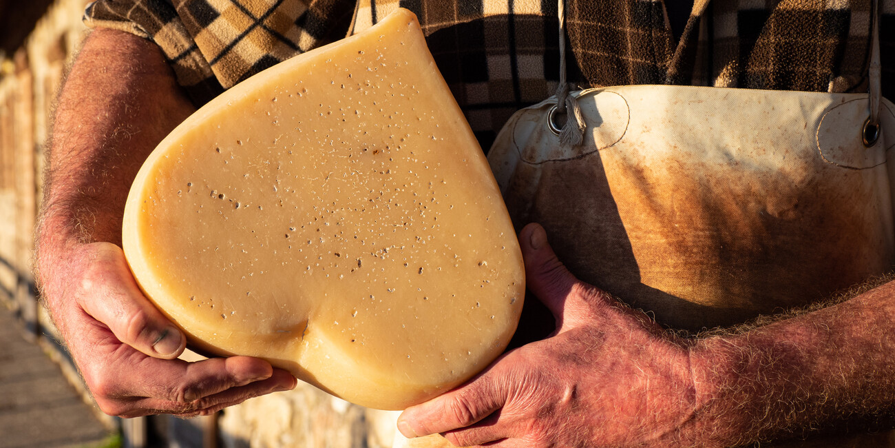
The width of the pale yellow cheese is 240 millimeters.
